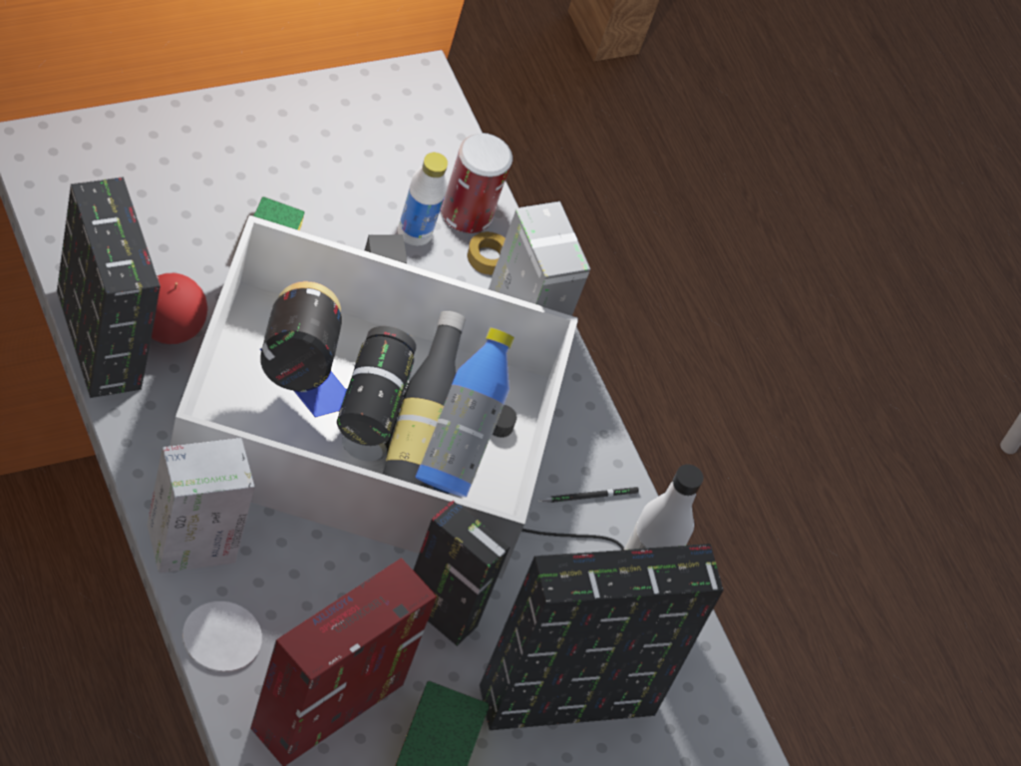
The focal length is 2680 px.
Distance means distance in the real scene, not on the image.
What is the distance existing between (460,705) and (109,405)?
0.543m

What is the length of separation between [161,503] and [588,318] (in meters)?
1.546

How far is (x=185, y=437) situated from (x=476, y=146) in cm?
55.1

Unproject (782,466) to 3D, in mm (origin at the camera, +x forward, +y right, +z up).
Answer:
(4257, 431, -132)

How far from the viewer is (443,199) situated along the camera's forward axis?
10.656ft

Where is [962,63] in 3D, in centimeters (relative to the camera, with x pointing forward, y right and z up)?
(486.8, 82.1, 58.0)

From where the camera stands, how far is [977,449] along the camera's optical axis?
14.312ft

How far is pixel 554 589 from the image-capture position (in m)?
2.722

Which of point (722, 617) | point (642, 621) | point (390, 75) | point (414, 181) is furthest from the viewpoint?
point (722, 617)

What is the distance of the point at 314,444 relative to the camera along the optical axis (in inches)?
121.87

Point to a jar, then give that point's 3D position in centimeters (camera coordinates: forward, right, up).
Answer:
(376,386), at (301.4, -15.1, -0.4)

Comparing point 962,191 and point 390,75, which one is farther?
point 962,191

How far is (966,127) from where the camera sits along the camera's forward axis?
477.7 centimetres

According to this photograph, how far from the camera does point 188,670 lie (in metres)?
2.896

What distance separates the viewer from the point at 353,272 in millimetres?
3147

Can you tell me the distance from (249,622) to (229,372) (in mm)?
335

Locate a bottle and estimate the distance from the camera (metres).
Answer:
(425, 402), 3.048 metres

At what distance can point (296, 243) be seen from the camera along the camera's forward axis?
312.7 centimetres
